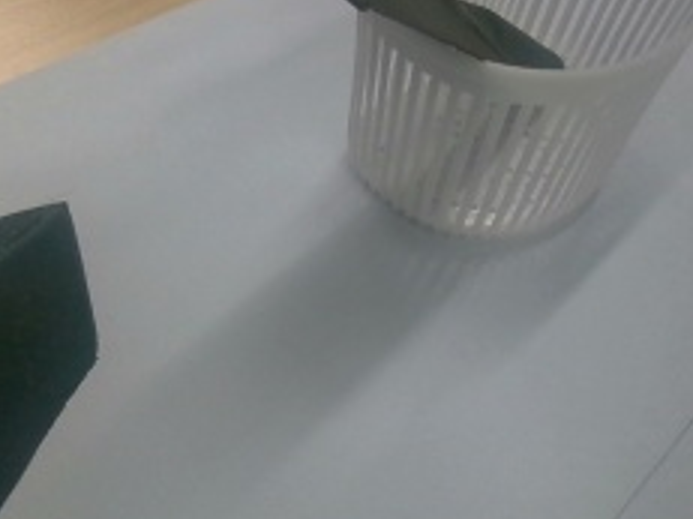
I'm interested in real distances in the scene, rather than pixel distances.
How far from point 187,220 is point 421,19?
5.35 inches

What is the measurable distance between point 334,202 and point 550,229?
93 millimetres

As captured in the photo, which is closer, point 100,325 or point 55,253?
point 55,253

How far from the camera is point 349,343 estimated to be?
238 mm

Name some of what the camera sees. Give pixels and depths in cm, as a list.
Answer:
- white slatted basket (529, 79): 18.8 cm

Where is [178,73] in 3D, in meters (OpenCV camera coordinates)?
(-0.078, -0.086, 0.309)

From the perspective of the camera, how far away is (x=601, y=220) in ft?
0.922

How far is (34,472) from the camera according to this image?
0.203 metres

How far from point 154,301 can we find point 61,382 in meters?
0.164

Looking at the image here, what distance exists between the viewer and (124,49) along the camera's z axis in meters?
0.316

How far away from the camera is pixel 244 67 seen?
1.037ft

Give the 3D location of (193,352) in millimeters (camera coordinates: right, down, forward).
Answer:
(-54, 33, 230)

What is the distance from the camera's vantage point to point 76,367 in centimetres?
8.3

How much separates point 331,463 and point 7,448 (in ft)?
0.499

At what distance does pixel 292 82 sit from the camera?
1.027 feet

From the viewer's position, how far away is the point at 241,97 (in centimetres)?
30.4

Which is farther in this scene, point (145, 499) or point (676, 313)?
point (676, 313)

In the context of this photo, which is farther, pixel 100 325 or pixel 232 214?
pixel 232 214
